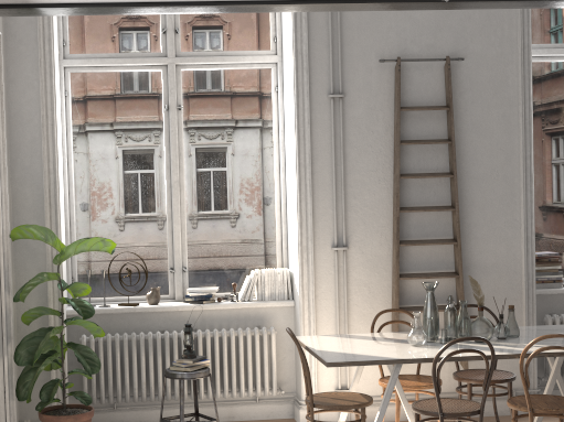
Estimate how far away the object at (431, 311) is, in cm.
656.4
